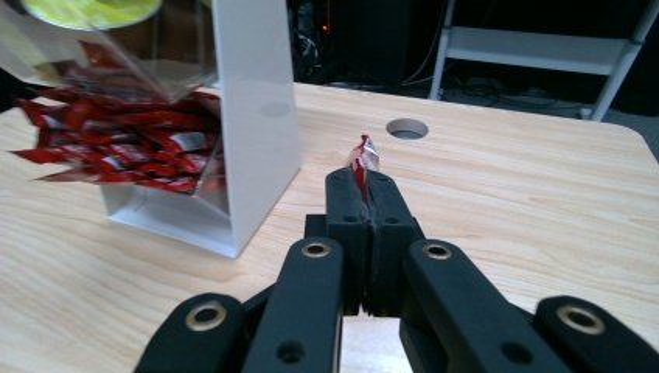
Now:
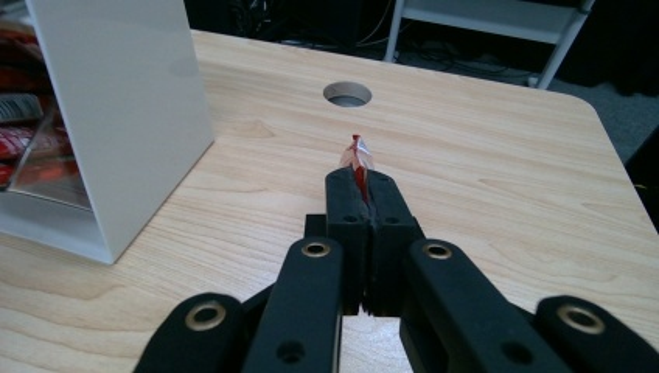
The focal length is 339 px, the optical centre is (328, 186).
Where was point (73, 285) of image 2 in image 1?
[210, 271]
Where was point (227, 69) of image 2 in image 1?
[304, 110]
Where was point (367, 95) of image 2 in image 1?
[424, 129]
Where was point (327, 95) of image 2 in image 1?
[389, 130]
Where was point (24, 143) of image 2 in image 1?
[203, 164]
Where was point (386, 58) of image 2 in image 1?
[431, 95]
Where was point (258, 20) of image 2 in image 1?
[310, 66]
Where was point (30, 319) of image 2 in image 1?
[184, 293]
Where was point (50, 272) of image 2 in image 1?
[192, 262]
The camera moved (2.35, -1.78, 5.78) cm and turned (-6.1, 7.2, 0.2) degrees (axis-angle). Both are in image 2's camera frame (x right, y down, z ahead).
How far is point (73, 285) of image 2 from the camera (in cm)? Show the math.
In image 1: (210, 271)
Lens distortion: small
With the camera's turn undone = (210, 271) rotated by (6.1, -7.2, -0.2) degrees = (163, 237)
Shift in x = 163 − 73 = 90 px
Pixels from centre = 163 − 328 = -165 px
Depth = (focal length × move right − pixels from centre × move ahead) / shift = (339 × 2.35 − (-165) × 5.78) / 90 = (796.65 − (-953.7)) / 90 = 1750.35 / 90 = 19.4 cm
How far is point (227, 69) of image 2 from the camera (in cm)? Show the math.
In image 1: (304, 110)
Lens distortion: small
With the camera's turn undone = (304, 110) rotated by (6.1, -7.2, -0.2) degrees = (259, 69)
Shift in x = 259 − 227 = 32 px
Pixels from centre = 259 − 328 = -69 px
Depth = (focal length × move right − pixels from centre × move ahead) / shift = (339 × 2.35 − (-69) × 5.78) / 32 = (796.65 − (-398.82)) / 32 = 1195.47 / 32 = 37.4 cm
